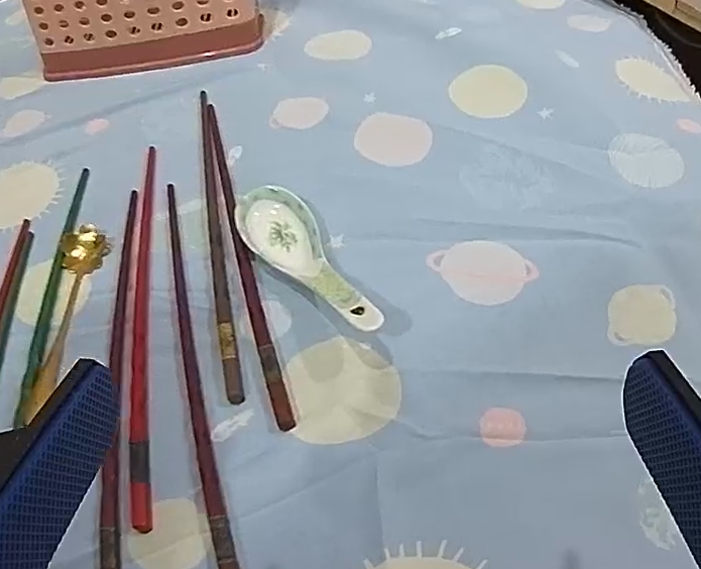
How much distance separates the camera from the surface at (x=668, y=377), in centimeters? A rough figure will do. Roughly 10 centimeters.
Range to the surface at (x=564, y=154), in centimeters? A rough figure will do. It's about 35 centimeters away.
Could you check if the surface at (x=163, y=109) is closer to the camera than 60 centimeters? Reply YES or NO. YES
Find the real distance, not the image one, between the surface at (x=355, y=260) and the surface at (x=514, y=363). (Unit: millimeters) My estimate is 95 millimeters.
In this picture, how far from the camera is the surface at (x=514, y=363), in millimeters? Roughly 269 millimeters.
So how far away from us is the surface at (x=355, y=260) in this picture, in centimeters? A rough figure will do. It's roughly 31 centimeters from the lens.
